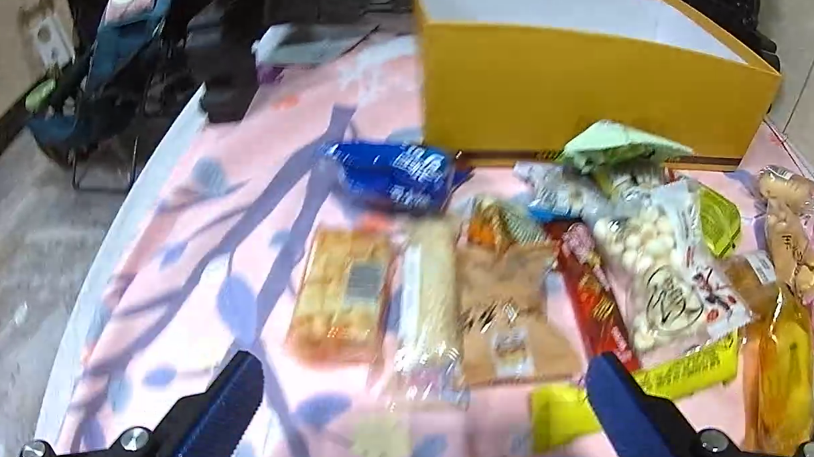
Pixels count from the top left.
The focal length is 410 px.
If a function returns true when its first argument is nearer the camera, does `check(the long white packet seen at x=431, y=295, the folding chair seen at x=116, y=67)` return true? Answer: yes
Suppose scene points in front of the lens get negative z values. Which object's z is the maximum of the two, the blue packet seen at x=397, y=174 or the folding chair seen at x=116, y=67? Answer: the blue packet
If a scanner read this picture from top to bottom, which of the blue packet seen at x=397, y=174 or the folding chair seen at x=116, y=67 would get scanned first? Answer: the folding chair
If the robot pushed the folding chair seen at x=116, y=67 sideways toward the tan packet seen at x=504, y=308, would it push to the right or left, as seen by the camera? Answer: right
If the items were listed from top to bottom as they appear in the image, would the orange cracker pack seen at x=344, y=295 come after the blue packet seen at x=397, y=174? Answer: yes
